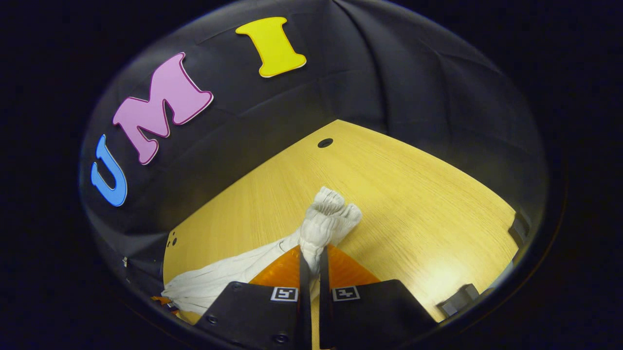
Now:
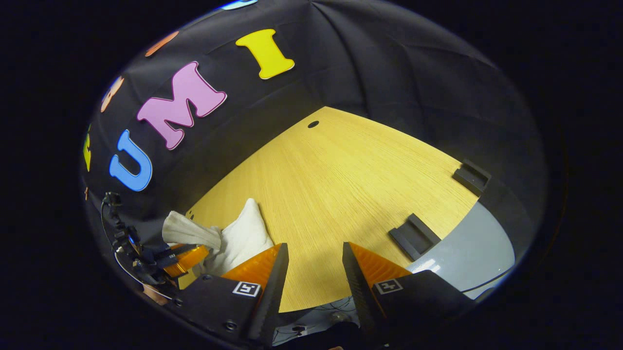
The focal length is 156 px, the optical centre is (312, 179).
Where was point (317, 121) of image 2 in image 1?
[330, 139]
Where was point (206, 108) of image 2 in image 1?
[186, 113]
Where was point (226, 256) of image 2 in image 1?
hidden
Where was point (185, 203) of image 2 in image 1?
[167, 223]
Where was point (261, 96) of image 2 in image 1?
[259, 100]
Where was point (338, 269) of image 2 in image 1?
out of view
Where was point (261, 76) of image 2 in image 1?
[261, 73]
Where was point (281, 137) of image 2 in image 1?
[282, 156]
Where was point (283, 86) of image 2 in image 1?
[288, 89]
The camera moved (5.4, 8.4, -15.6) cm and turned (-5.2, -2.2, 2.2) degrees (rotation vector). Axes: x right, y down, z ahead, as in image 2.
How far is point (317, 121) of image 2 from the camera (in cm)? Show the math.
Same point in image 1: (330, 139)
Lens distortion: too large to triangulate
Depth by eye ≈ 65.8 cm
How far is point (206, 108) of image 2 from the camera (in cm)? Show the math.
Same point in image 1: (186, 113)
Lens distortion: too large to triangulate
Depth by eye ≈ 47.6 cm
